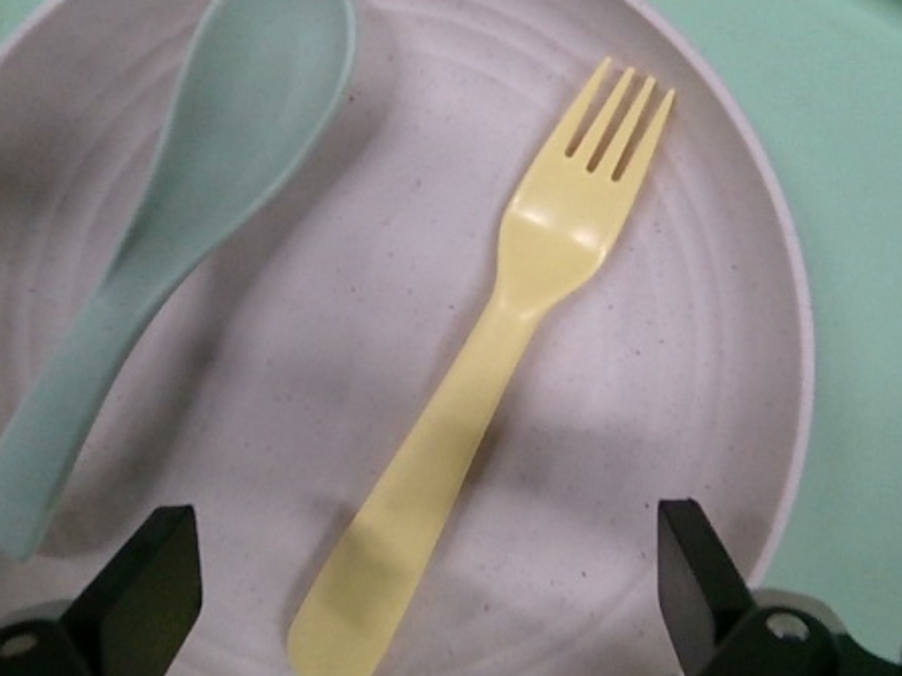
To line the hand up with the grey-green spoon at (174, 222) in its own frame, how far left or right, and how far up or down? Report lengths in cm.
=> It's 5.5 centimetres left and 6.1 centimetres up.
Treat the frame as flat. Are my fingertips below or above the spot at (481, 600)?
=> The fingertips appear above the spot at (481, 600) in the frame.
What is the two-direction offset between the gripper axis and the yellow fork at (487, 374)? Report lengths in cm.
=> Shift 1.2 centimetres right and 2.4 centimetres up.
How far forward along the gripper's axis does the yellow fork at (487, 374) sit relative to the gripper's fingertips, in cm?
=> Approx. 2.2 centimetres.
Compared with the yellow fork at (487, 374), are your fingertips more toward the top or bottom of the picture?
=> The fingertips are nearer the bottom of the picture than the yellow fork at (487, 374).
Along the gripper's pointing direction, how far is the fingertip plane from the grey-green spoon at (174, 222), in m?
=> 0.012 metres more.
